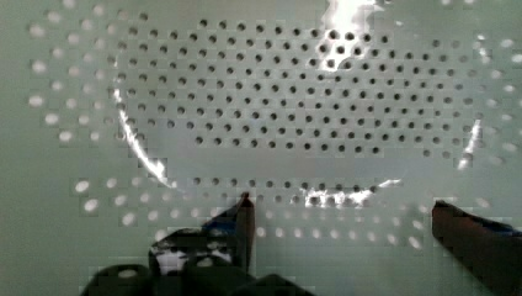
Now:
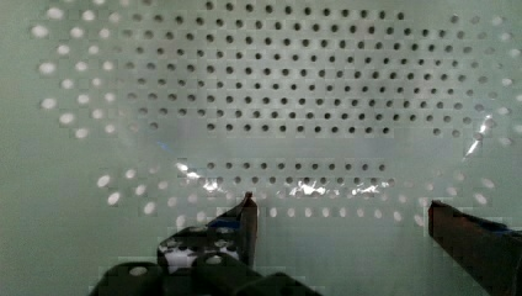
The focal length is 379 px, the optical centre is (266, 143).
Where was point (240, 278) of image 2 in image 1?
on the gripper
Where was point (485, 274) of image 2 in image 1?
on the gripper
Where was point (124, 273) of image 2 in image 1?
on the gripper
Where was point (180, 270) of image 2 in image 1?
on the gripper
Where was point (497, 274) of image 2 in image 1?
on the gripper
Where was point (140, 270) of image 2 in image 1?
on the gripper
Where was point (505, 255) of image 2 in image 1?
on the gripper
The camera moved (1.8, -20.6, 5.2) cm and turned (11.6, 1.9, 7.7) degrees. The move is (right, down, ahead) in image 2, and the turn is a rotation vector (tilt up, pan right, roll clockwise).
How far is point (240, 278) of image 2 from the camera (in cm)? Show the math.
Same point in image 1: it moves with the camera, so can't triangulate
Estimated depth ~ 9.6 cm
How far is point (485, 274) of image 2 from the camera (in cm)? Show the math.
Same point in image 1: it moves with the camera, so can't triangulate
Estimated depth ~ 13.0 cm
